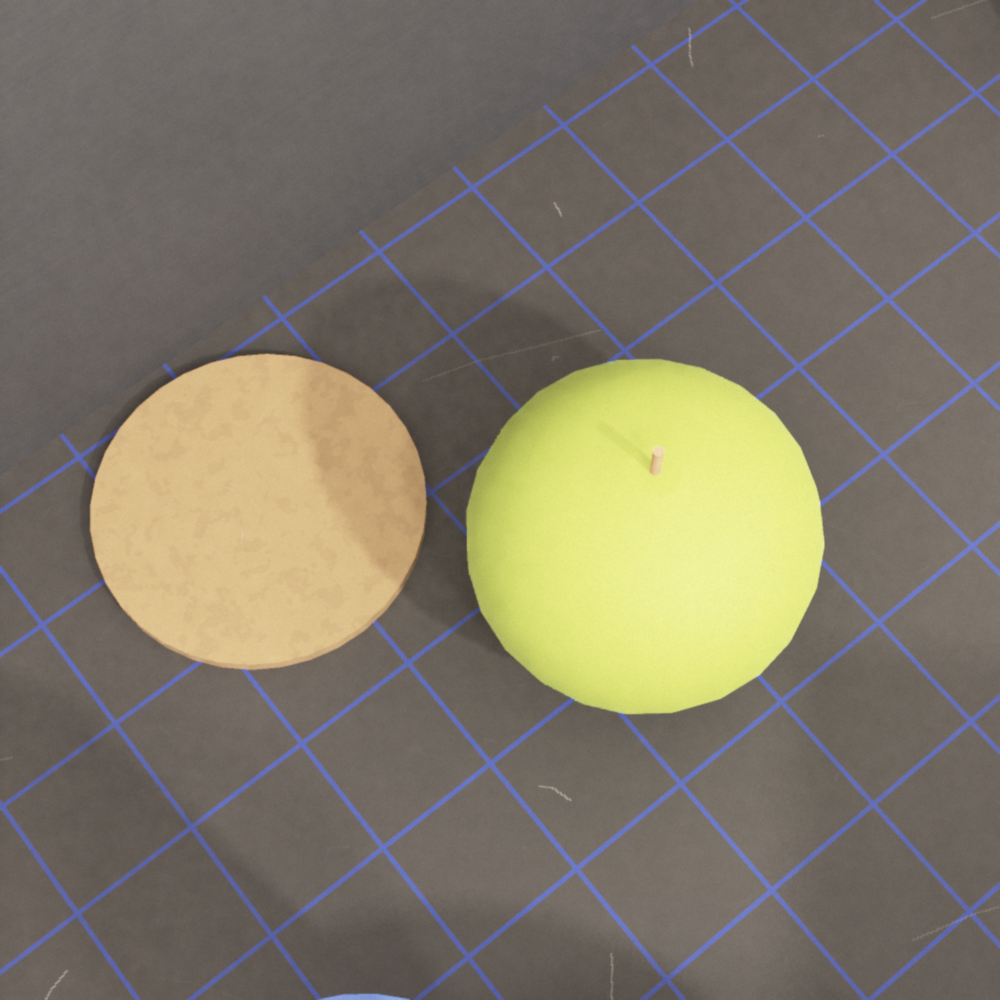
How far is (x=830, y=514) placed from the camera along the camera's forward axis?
46.0 centimetres

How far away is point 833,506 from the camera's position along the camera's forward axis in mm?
461

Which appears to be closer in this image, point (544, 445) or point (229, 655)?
point (544, 445)

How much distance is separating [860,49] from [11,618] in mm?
287

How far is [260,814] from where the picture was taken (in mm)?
431

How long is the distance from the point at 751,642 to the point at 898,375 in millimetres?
119

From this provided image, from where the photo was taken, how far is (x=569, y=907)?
1.383ft

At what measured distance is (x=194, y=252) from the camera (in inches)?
17.54

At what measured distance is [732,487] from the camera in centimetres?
38.2

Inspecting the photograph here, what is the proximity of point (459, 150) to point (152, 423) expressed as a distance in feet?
0.377

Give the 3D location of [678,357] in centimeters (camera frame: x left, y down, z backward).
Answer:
(-4.8, -3.8, -47.8)

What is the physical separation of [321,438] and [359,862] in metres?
0.111

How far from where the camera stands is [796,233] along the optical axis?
0.492 meters

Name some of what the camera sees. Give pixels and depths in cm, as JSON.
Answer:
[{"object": "coaster", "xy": [259, 511], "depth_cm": 45.7}]

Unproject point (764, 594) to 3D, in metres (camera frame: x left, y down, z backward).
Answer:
(-0.057, 0.020, -0.385)

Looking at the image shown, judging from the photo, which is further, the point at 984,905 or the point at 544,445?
the point at 984,905

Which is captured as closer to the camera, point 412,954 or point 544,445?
point 544,445

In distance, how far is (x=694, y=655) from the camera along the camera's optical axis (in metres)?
0.385
